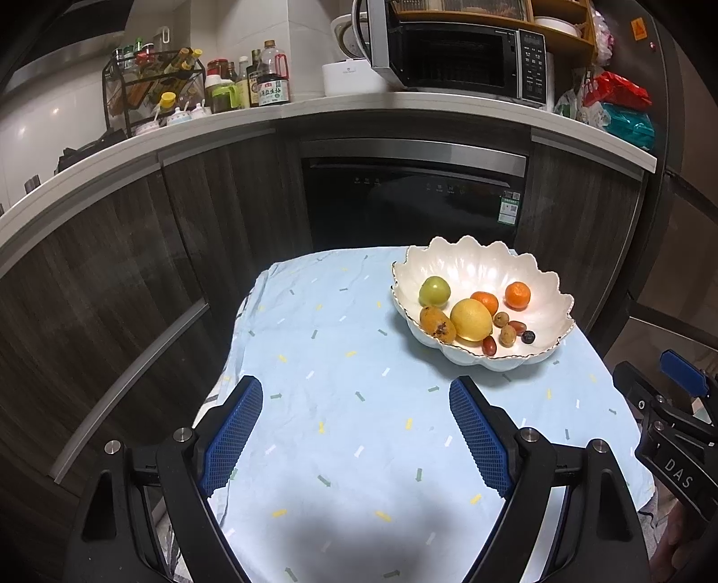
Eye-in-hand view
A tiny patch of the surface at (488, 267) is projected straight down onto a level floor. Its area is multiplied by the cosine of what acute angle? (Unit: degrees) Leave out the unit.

45

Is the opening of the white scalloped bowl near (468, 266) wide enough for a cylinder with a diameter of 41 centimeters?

Nope

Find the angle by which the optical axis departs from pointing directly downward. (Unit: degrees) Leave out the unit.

53

